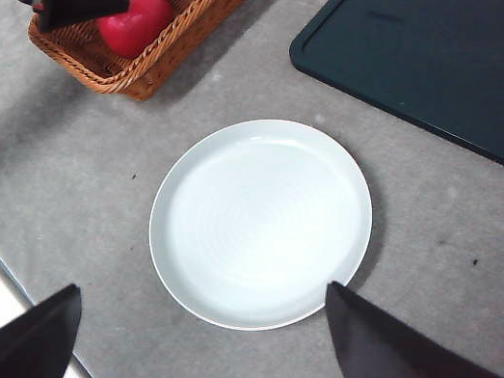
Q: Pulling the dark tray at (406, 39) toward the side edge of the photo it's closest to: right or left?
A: right
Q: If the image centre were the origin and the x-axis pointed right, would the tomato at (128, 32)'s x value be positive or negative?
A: negative
